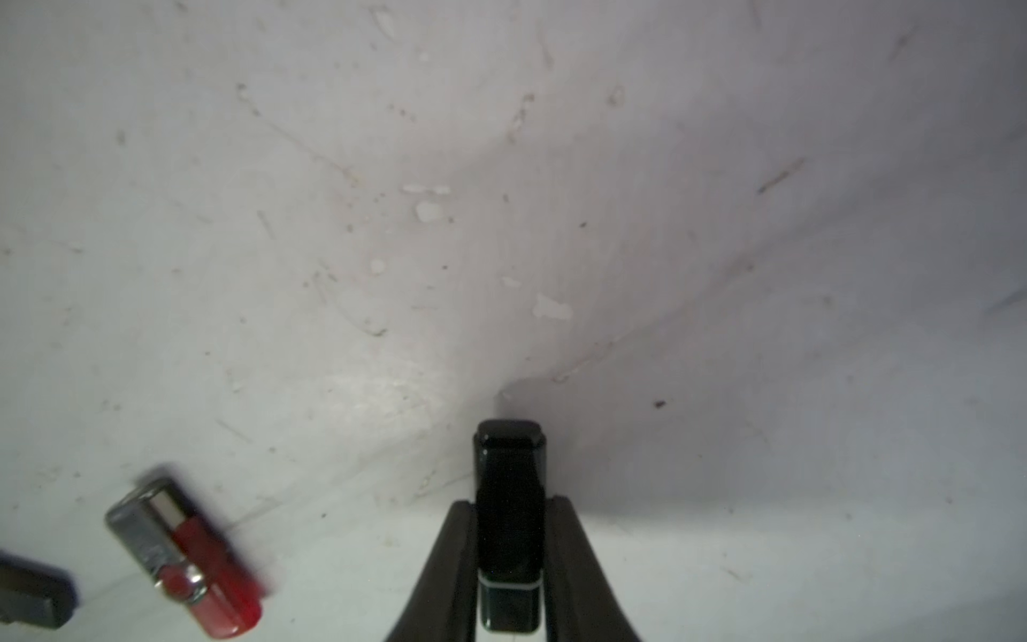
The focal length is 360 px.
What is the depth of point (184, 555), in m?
0.110
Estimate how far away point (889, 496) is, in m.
0.092
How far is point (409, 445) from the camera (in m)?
0.102
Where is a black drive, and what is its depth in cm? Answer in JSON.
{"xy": [509, 478], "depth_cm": 8.3}
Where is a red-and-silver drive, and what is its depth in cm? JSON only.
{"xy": [182, 550], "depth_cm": 11.0}
